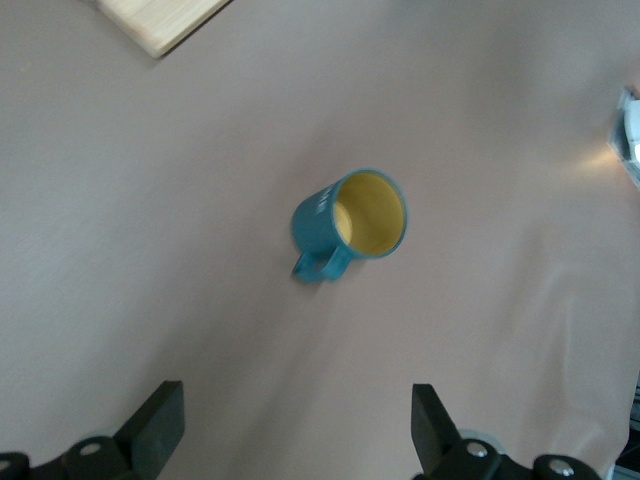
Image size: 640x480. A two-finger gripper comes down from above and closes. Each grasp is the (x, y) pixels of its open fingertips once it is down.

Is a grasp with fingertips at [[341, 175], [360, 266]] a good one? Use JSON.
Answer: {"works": true}

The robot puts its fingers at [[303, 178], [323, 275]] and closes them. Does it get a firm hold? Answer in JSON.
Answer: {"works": false, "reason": "slips"}

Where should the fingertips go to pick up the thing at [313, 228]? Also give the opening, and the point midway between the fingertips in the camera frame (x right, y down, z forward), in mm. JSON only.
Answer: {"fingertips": [[337, 175], [363, 266]], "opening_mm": 90, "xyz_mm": [26, -22, 372]}

